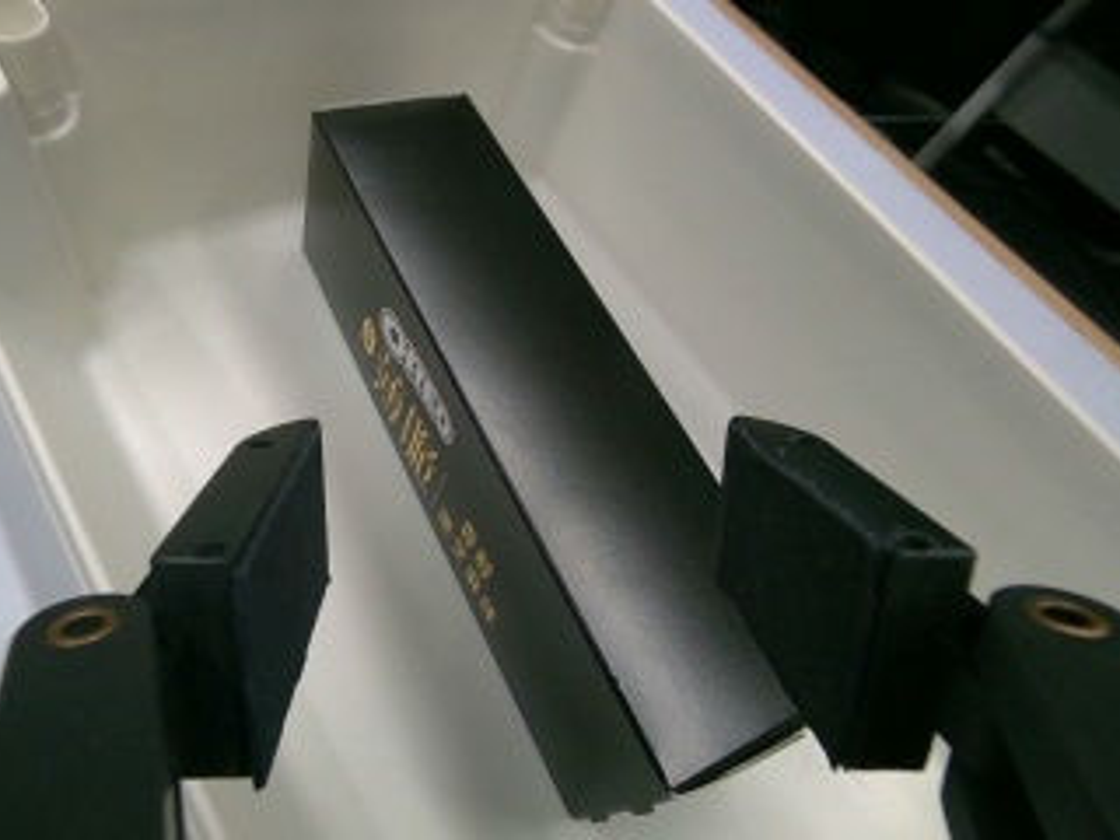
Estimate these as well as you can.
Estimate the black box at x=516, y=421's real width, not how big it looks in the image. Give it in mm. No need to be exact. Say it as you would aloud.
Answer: sixty-eight millimetres
